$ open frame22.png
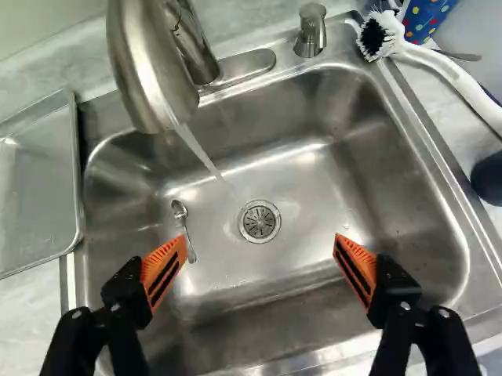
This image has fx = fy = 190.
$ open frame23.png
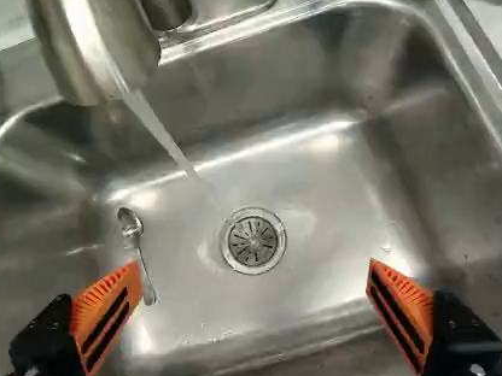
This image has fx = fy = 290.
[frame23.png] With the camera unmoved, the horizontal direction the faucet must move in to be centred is right.
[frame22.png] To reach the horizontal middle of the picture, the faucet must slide right.
